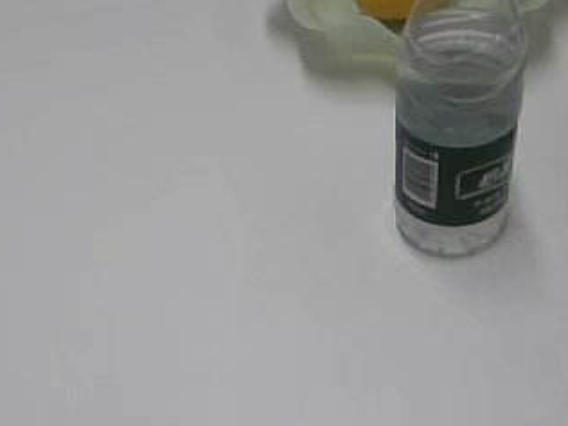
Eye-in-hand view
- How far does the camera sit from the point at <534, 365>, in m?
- Roughly 0.401 m.
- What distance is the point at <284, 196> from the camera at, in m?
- Roughly 0.495 m.
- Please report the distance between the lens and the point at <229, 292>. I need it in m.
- Roughly 0.450 m.
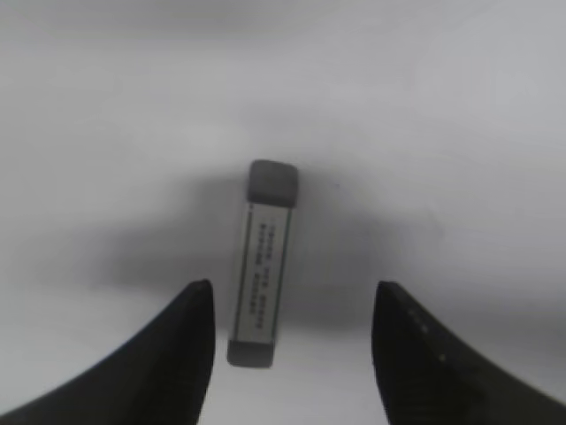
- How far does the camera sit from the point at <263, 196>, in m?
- Roughly 0.132 m.
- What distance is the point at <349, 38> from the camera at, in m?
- Roughly 0.131 m.
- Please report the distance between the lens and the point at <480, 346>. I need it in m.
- Roughly 0.157 m.
